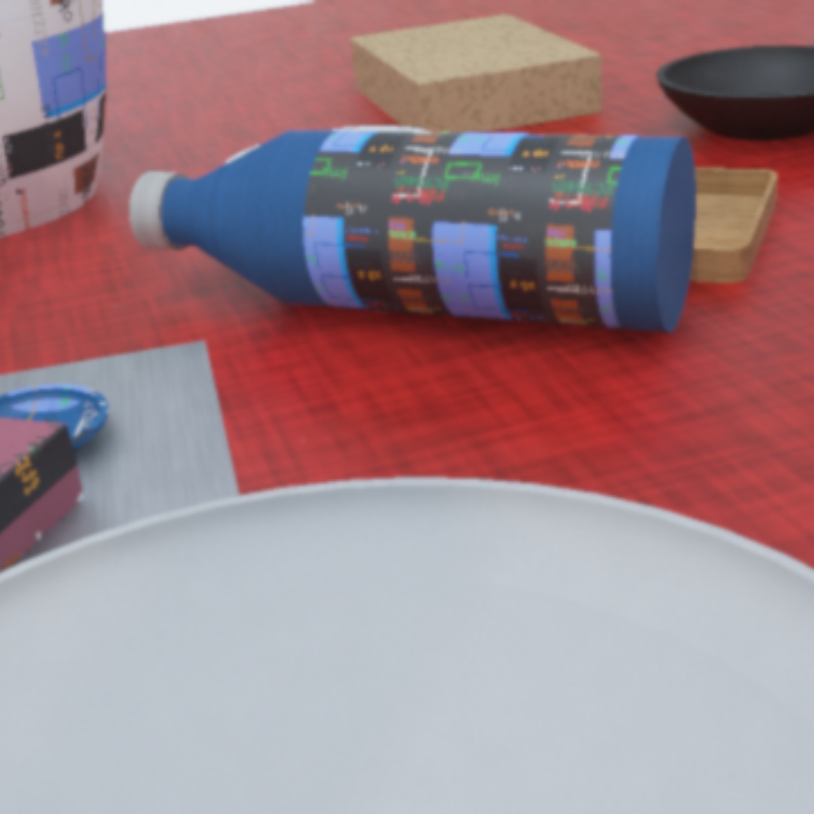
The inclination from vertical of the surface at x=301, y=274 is 19 deg.
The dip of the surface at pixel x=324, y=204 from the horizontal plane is 61 deg.
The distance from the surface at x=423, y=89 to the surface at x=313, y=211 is 24.3 cm.
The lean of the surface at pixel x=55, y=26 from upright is 6 deg.
